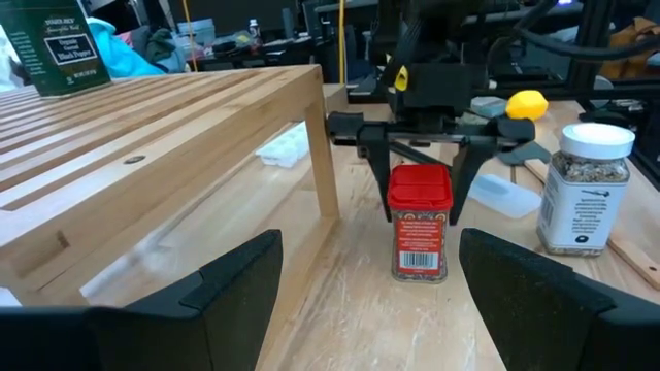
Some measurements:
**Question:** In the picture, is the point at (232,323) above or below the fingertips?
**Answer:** below

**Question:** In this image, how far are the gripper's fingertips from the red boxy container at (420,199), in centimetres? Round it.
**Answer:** 15 cm

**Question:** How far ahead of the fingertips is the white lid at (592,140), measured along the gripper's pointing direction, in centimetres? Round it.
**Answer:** 14 cm

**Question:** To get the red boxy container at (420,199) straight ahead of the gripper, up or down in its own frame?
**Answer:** down

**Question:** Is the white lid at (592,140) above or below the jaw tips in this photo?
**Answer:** above

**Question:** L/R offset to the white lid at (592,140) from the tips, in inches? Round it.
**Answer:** right: 7 in

